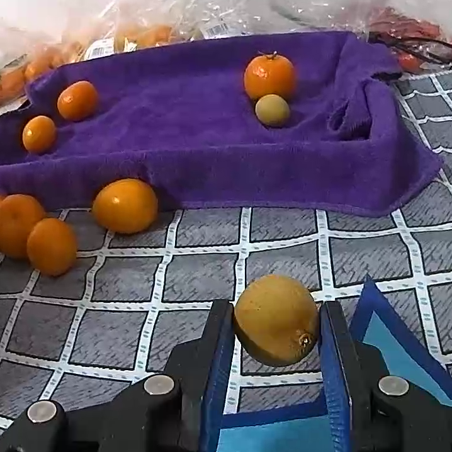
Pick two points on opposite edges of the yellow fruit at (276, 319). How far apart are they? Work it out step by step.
Physical span ≈ 2.7 cm
Edges: (276, 274), (276, 366)
Span in the image = 366 - 274 = 92 px
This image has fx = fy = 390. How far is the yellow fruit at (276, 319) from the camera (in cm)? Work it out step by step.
Distance from the camera = focal length × physical span / span in the image = 390 × 2.7 / 92 = 11.4 cm
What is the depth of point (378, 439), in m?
0.067
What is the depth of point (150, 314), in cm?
17.7
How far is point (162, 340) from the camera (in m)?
0.165
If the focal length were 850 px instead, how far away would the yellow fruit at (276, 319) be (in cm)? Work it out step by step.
Distance from the camera = focal length × physical span / span in the image = 850 × 2.7 / 92 = 24.9 cm
